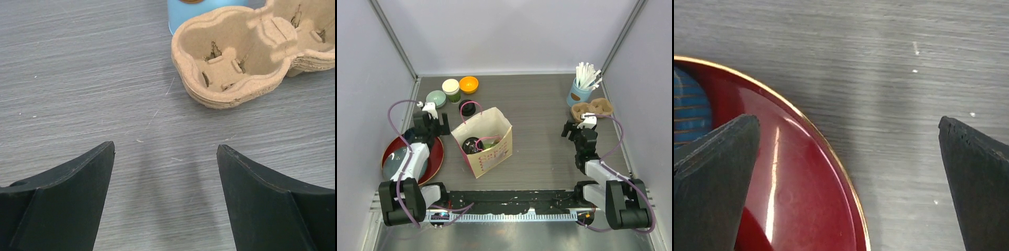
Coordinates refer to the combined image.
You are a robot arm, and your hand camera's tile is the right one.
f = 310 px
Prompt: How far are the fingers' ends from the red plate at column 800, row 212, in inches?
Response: It measures 4.6 in.

